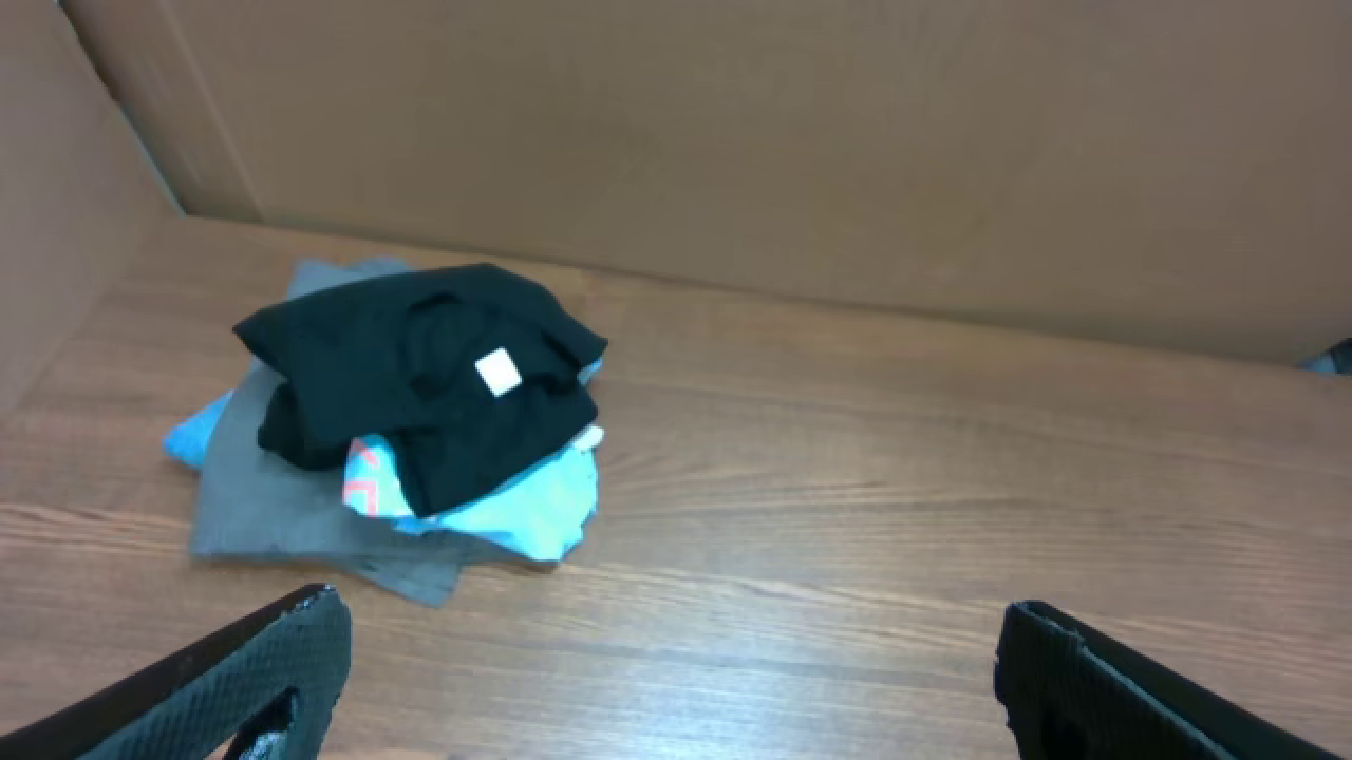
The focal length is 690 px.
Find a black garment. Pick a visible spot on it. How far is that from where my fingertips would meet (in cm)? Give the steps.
Where the fingertips would meet: at (672, 624), depth ≈ 9.5 cm
Black garment: at (372, 345), depth ≈ 52.8 cm
Forward = object depth − fingertip depth = 52.8 − 9.5 = 43.3 cm
Right of the fingertips ≈ -23.6 cm
Down from the fingertips ≈ -6.2 cm
Distance = √(forward² + right² + down²) = √(43.3² + (-23.6)² + (-6.2)²) = 49.7 cm
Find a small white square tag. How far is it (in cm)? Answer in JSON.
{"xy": [495, 368], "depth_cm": 57.3}
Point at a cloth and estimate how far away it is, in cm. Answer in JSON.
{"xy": [533, 514], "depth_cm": 58.7}
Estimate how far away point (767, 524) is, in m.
0.68
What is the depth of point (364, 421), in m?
0.49
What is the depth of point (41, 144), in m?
0.62
